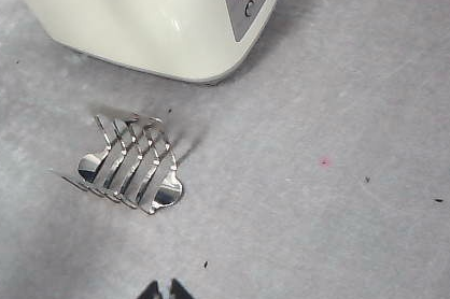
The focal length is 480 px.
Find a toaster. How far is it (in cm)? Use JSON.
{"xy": [171, 10], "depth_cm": 38.3}
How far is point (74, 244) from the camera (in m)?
0.45
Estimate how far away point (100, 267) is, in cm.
43.3
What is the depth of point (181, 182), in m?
0.44
